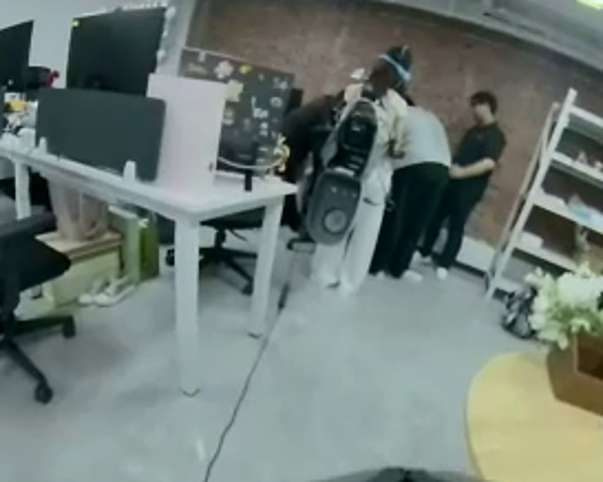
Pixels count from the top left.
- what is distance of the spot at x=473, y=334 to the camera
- The spot at x=473, y=334 appears at a camera distance of 204.0 centimeters.
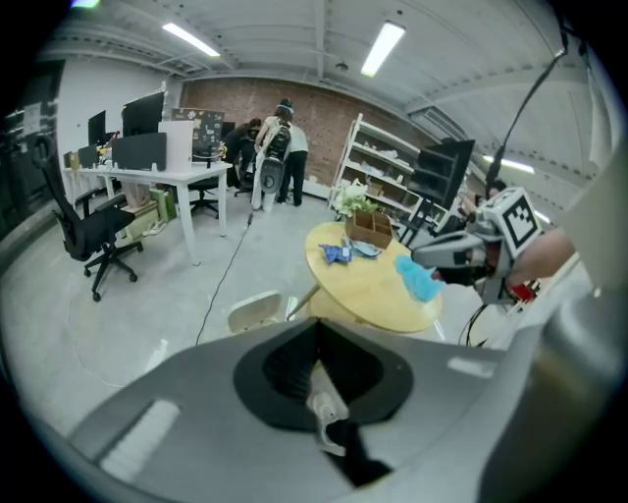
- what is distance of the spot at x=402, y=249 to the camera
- The spot at x=402, y=249 appears at a camera distance of 71.4 centimeters.
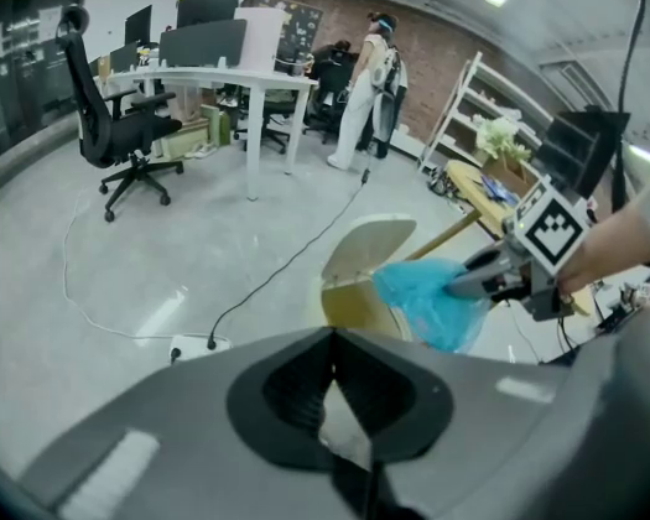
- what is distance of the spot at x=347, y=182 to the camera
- The spot at x=347, y=182 appears at a camera distance of 164.6 centimeters.
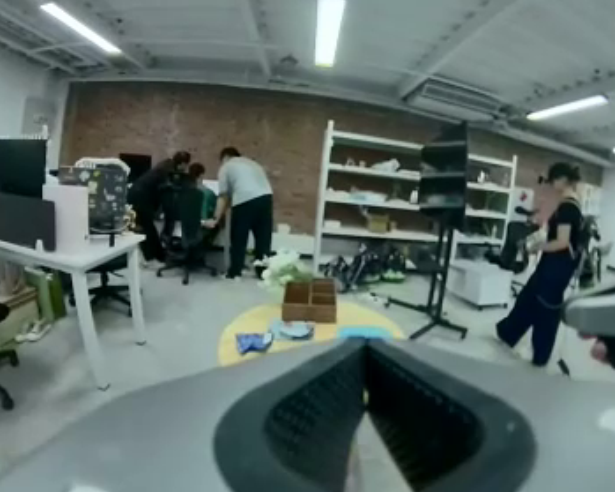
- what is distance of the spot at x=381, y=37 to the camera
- The spot at x=381, y=37 appears at a camera distance of 229.8 centimeters.
